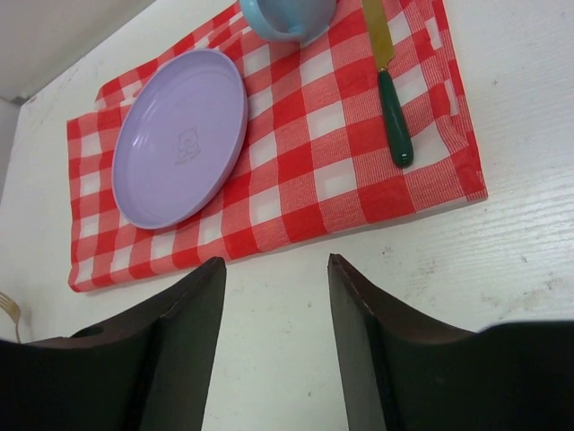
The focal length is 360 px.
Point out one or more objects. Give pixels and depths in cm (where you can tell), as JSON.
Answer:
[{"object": "lilac plate", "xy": [180, 138], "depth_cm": 39.1}, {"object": "knife", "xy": [394, 108], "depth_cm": 24.9}, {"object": "checked cloth", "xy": [296, 180], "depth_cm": 28.0}, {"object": "blue cup", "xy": [287, 13]}]

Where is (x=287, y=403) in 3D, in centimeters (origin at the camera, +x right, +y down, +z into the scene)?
(-0.1, 13.9, 26.5)

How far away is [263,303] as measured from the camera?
296mm

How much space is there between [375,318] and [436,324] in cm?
1.3

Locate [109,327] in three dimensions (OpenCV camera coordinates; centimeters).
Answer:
(-4.0, 2.4, 7.8)

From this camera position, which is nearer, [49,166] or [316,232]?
[316,232]

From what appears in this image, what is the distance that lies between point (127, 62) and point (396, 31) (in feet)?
1.353

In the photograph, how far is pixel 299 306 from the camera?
10.95 inches

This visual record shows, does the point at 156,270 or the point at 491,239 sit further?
the point at 156,270

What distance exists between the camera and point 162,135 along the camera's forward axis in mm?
408

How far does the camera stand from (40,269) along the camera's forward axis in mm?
516

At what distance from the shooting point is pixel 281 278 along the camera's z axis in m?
0.292

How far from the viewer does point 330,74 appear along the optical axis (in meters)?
0.295

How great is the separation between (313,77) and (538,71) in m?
0.163

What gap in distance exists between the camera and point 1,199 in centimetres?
67.0

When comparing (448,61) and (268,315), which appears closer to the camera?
(448,61)

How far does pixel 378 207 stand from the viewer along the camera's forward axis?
24.1 cm

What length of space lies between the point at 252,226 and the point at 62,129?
48.6 centimetres
